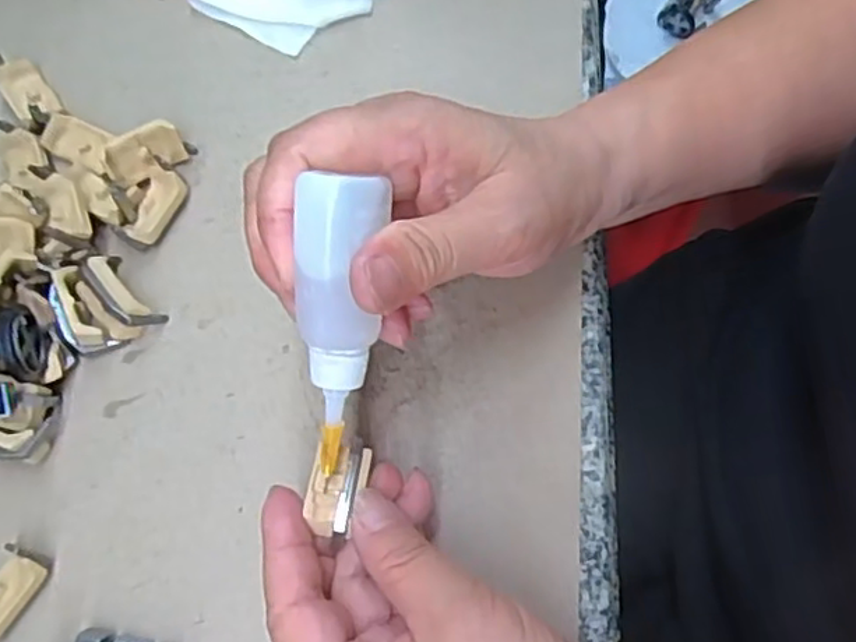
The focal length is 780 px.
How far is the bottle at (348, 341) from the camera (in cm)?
22.8
